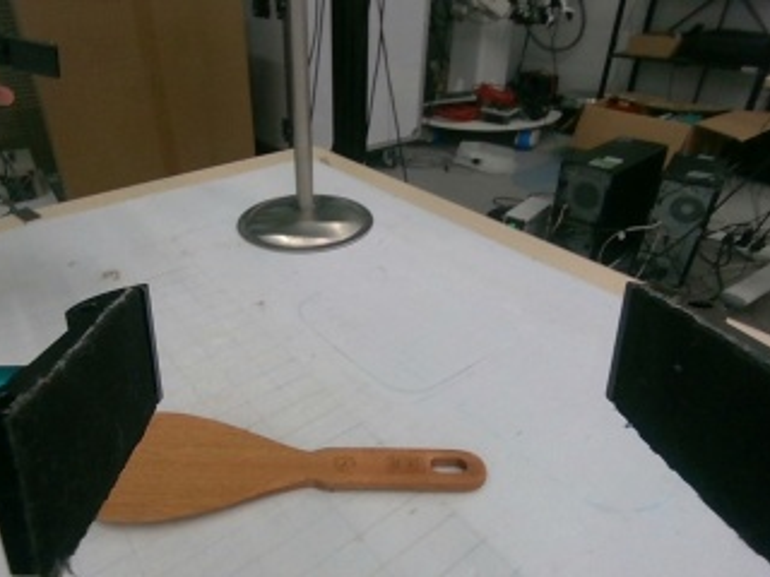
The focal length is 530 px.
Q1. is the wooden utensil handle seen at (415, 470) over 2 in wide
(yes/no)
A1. no

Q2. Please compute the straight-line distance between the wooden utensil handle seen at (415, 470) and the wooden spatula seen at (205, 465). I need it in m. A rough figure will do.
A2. 0.11 m or so.

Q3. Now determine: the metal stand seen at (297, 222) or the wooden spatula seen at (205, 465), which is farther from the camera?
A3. The metal stand.

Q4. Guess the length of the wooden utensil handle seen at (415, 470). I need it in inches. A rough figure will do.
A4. That's around 4 in.

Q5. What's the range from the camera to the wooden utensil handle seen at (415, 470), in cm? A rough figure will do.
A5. That's 28 cm.

